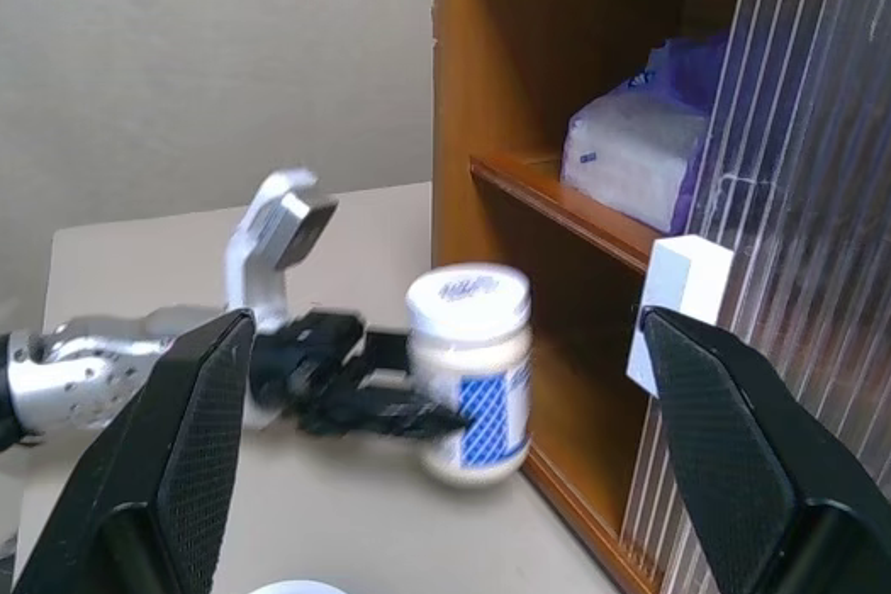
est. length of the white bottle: 109 mm
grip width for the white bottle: 55 mm
